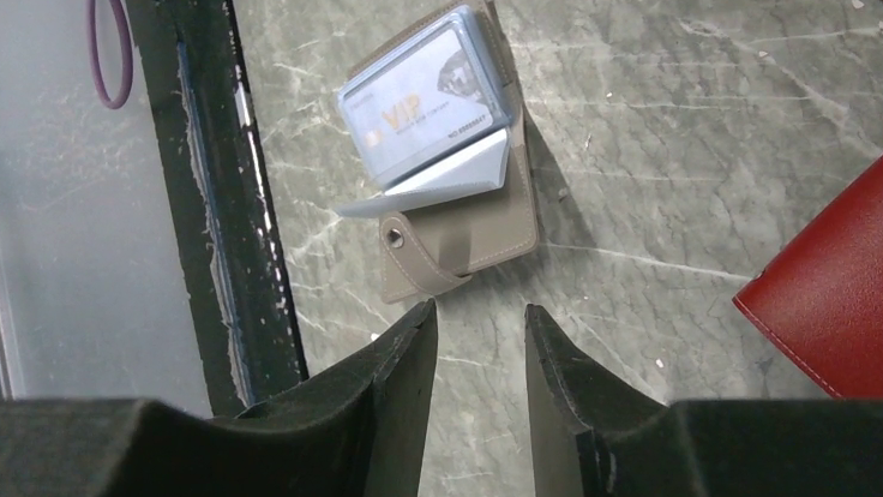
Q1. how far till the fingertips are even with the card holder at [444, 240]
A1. Close to 0.102 meters.

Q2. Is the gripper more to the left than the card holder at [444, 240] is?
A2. no

